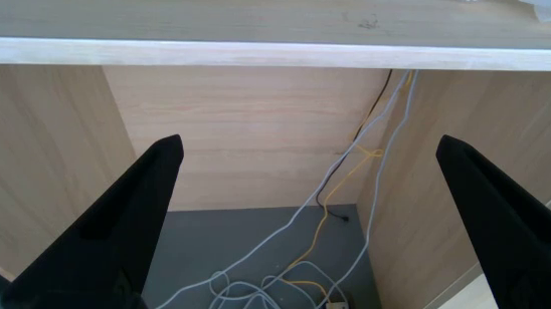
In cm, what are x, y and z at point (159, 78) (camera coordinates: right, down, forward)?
(-27.9, -18.3, 82.4)

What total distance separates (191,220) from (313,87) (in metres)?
0.67

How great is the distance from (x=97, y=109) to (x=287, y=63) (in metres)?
0.68

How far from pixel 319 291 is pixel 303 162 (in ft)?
1.38

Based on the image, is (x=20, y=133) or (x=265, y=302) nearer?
(x=20, y=133)

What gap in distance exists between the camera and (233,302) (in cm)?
104.8

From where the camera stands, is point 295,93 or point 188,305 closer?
point 295,93

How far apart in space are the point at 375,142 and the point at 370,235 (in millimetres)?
324

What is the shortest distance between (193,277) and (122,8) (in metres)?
1.01

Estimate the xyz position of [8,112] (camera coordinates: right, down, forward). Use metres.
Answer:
(-0.389, -0.061, 0.505)

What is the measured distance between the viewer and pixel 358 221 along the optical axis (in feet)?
4.02

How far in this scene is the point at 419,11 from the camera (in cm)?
27.1

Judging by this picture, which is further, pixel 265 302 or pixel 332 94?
pixel 265 302

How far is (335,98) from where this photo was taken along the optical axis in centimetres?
89.7

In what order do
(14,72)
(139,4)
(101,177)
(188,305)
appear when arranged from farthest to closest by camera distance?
(188,305), (101,177), (14,72), (139,4)

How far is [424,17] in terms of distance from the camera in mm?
261

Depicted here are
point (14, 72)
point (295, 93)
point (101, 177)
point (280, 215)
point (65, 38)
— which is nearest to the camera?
point (65, 38)

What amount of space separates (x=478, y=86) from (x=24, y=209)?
2.607 ft

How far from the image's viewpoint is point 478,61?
0.23 metres

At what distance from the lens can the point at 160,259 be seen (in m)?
1.14

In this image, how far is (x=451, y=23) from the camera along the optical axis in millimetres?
253

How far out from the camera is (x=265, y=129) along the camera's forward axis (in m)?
0.97

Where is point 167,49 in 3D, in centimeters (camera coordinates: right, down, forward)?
(-6.5, -6.3, 20.6)
